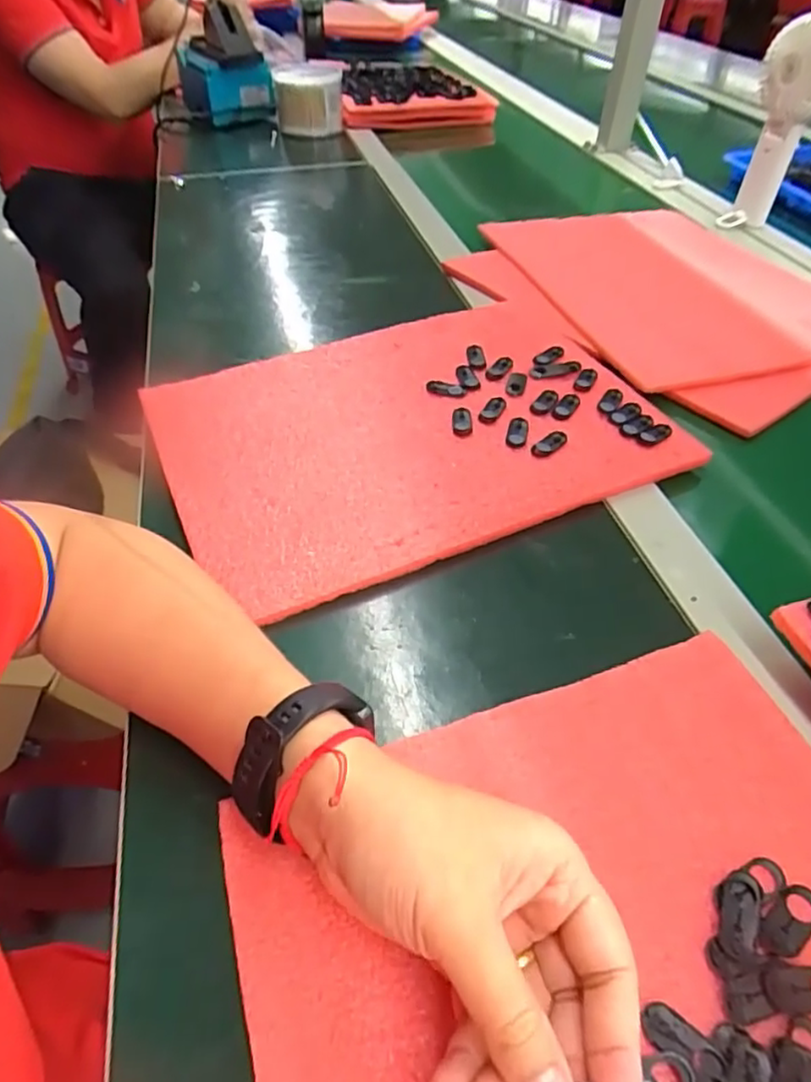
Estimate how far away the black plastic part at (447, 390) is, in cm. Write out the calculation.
Endpoints: (425, 386), (465, 393)
Real size ≈ 3.1 cm
Apparent size = √((465 − 425)² + (393 − 386)²) = 41 px
Focal length ≈ 640 px
Distance from the camera = focal length × real size ÷ apparent size = 640 × 3.1 ÷ 41 = 48.4 cm
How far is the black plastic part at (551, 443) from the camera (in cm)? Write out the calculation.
Endpoints: (533, 455), (565, 434)
Real size ≈ 2.7 cm
Apparent size = √((565 − 533)² + (455 − 434)²) = 38 px
Distance from the camera = focal length × real size ÷ apparent size = 640 × 2.7 ÷ 38 = 45.5 cm
